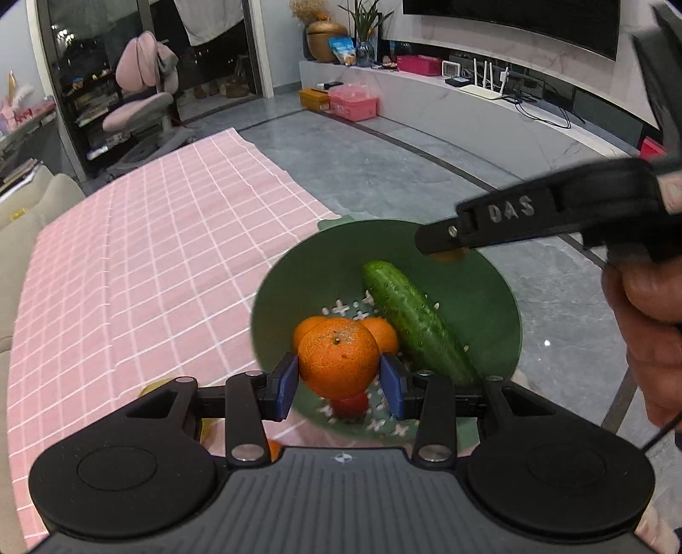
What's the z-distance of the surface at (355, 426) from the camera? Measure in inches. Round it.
The surface at (355, 426) sits about 9 in away.
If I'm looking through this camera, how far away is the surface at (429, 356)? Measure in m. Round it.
Roughly 0.22 m from the viewpoint.
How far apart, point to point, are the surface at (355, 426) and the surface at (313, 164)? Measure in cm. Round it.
I'd say 134 cm.
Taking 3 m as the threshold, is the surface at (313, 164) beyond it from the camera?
no
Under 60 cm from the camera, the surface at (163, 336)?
yes
